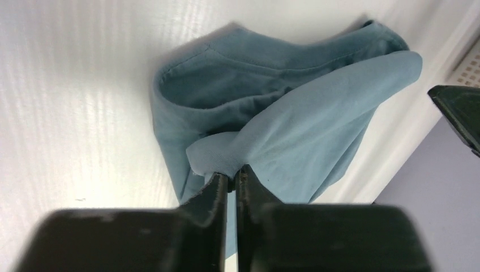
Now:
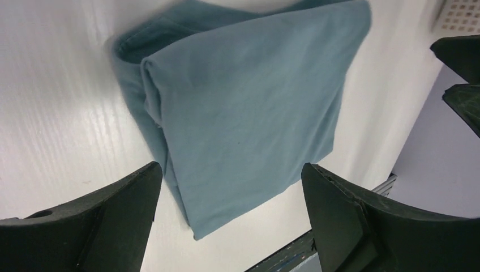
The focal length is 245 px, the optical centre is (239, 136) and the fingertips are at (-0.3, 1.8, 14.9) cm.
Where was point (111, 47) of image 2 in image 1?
[153, 80]
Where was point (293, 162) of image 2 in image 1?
[309, 190]
